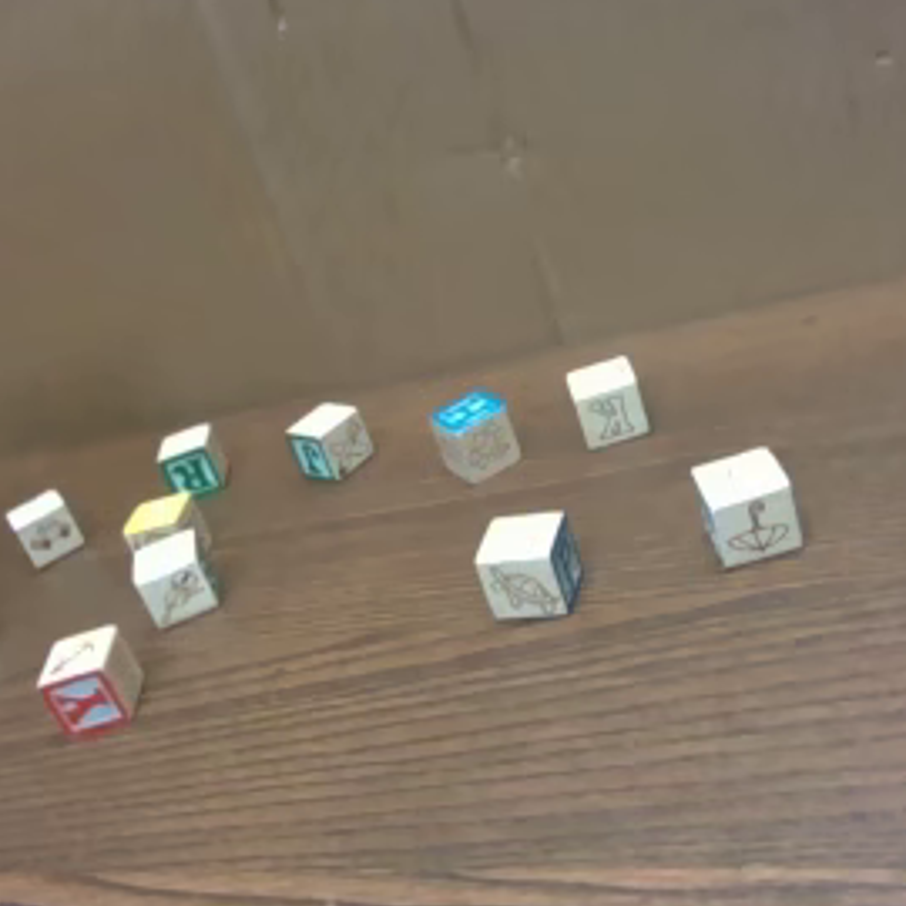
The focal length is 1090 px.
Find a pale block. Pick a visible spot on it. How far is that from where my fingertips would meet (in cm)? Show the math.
Where the fingertips would meet: at (407, 835), depth: about 9.5 cm
Pale block: at (743, 488), depth: about 39.5 cm
Forward = object depth - fingertip depth = 39.5 - 9.5 = 30.0 cm
Right of the fingertips: about 12.1 cm
Down from the fingertips: about -1.6 cm
Total distance = sqrt(forward^2 + right^2 + down^2) = sqrt(30.0^2 + 12.1^2 + (-1.6)^2) = 32.4 cm
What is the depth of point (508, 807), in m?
0.341
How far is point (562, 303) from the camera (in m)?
0.631
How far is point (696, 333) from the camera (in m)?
0.594
